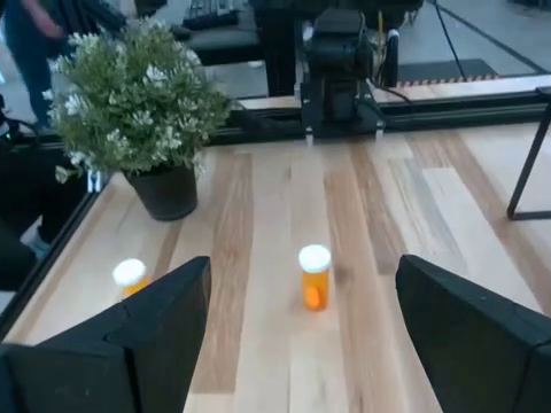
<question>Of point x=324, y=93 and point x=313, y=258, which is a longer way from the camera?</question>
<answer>point x=324, y=93</answer>
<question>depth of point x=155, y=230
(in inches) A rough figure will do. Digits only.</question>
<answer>18</answer>
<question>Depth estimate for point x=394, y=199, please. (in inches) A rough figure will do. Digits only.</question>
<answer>18</answer>
